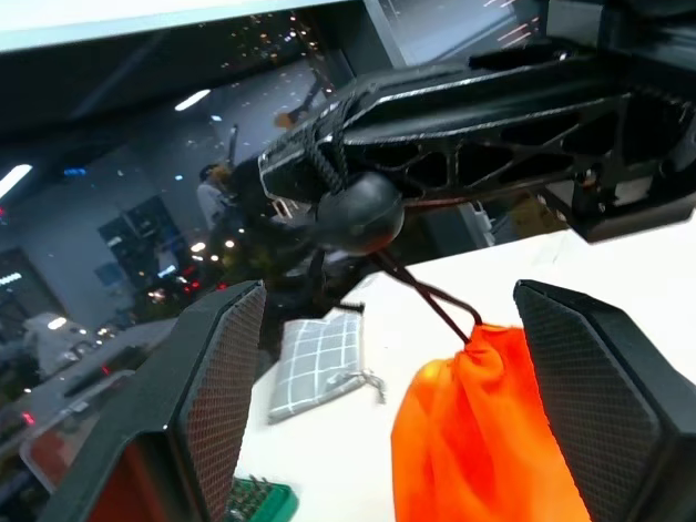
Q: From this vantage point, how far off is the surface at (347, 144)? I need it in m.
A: The depth is 0.091m.
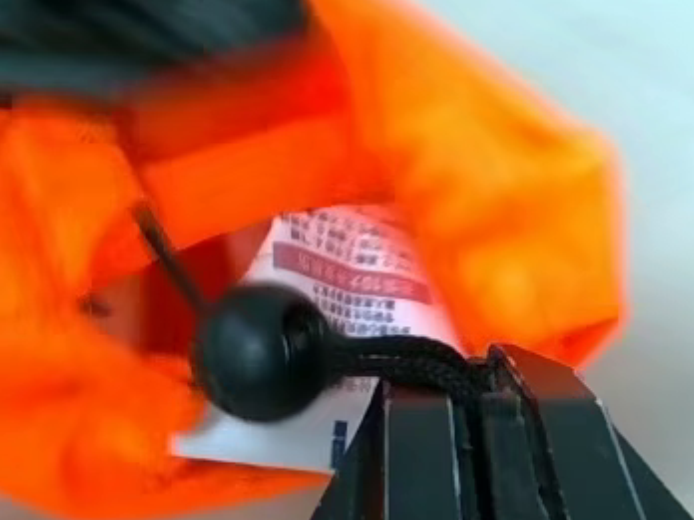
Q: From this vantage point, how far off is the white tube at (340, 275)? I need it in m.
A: The depth is 0.111m.
